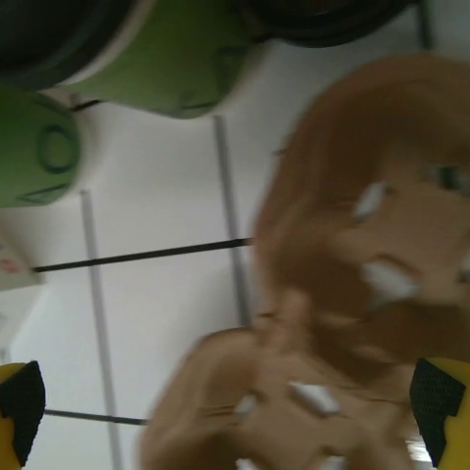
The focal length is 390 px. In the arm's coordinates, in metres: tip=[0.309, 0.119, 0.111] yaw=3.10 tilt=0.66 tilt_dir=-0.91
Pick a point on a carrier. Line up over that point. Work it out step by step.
Carrier: at (374, 294)
Where the gripper would land: (300, 329)
Gap right in the image ~ 0.026 m
Gap up in the image ~ 0.011 m
Image right, in the arm's axes = (cos(yaw), sin(yaw)) = (cos(3.10), sin(3.10)) = (-0.999, 0.042)
Image up, in the arm's axes = (-sin(yaw), cos(yaw)) = (-0.042, -0.999)
Move = gap right * image right + gap up * image up = 0.026 * (-0.999, 0.042) + 0.011 * (-0.042, -0.999) = (-0.026, -0.010) m
Goal = tip + move = (0.309, 0.119) + (-0.026, -0.010) = (0.283, 0.109) m
Distance to move = sqrt((-0.026)**2 + (-0.010)**2) = 0.028 m
Lined up already (within 0.02 m)? 0.028 >= 0.02, so no
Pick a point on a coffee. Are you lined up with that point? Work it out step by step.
Coffee: at (173, 59)
Where the gripper would land: (300, 329)
Gap right in the image ~ -0.032 m
Gap up in the image ~ 0.100 m
Image right, in the arm's axes = (cos(yaw), sin(yaw)) = (cos(3.10), sin(3.10)) = (-0.999, 0.042)
Image up, in the arm's axes = (-sin(yaw), cos(yaw)) = (-0.042, -0.999)
Move = gap right * image right + gap up * image up = -0.032 * (-0.999, 0.042) + 0.100 * (-0.042, -0.999) = (0.028, -0.101) m
Goal = tip + move = (0.309, 0.119) + (0.028, -0.101) = (0.337, 0.018) m
Distance to move = sqrt(0.028**2 + (-0.101)**2) = 0.105 m
Lined up (within 0.02 m)? 0.105 >= 0.02, so no
